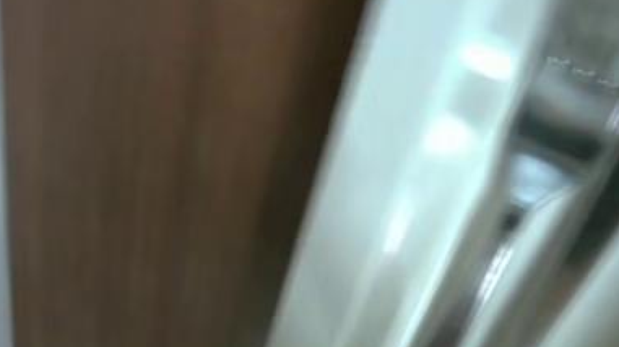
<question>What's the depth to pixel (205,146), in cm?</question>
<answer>Estimated at 21.3 cm.</answer>
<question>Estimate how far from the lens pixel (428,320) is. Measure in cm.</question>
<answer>About 17.7 cm from the camera.</answer>
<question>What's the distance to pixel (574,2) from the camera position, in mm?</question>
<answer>125 mm.</answer>
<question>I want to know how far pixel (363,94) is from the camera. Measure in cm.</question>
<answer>The camera is 11.4 cm from pixel (363,94).</answer>
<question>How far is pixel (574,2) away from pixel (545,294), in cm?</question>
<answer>It comes to 8.2 cm.</answer>
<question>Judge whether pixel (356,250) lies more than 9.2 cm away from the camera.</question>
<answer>yes</answer>
